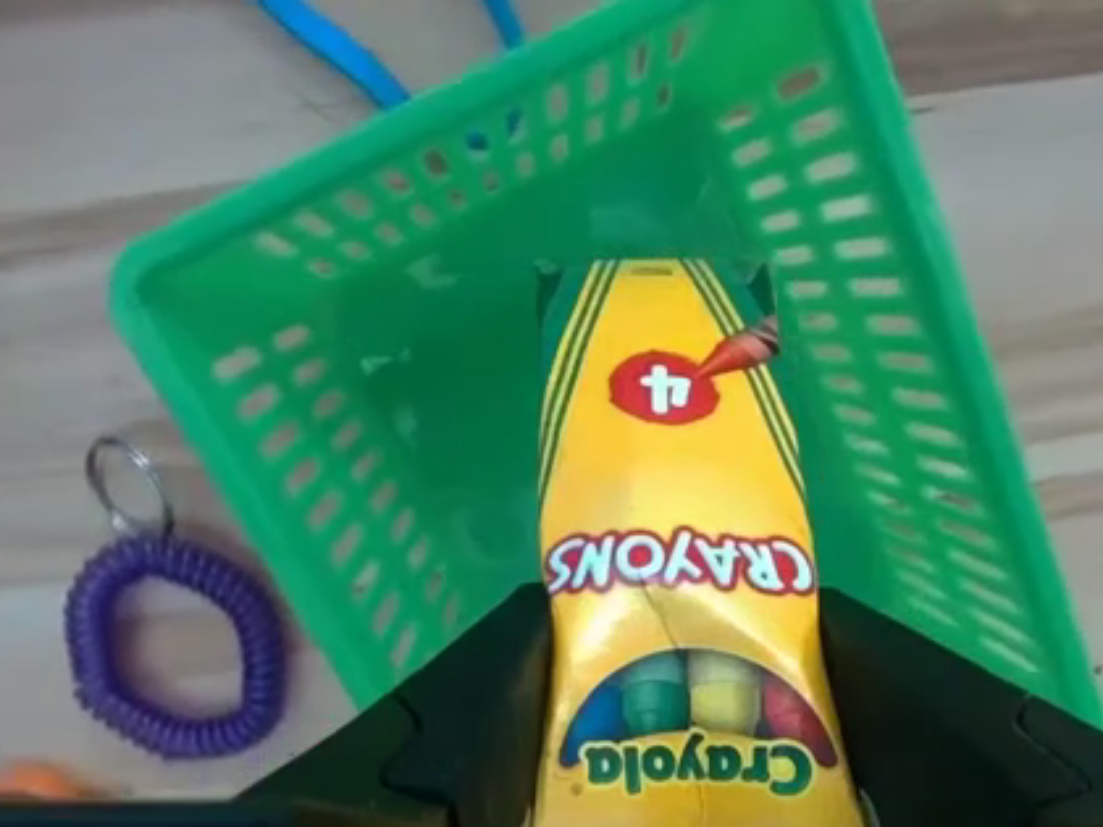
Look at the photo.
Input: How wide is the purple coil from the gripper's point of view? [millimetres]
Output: 47
